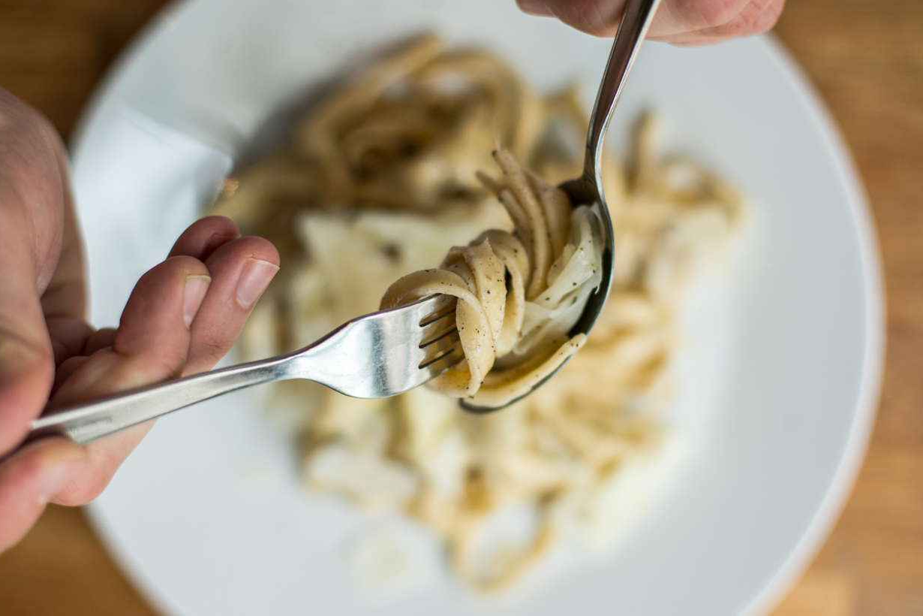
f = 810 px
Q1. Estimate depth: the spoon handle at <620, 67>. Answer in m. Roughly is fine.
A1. 0.23 m

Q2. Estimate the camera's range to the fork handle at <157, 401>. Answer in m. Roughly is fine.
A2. 0.20 m

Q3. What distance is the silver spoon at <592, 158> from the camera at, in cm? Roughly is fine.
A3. 25 cm

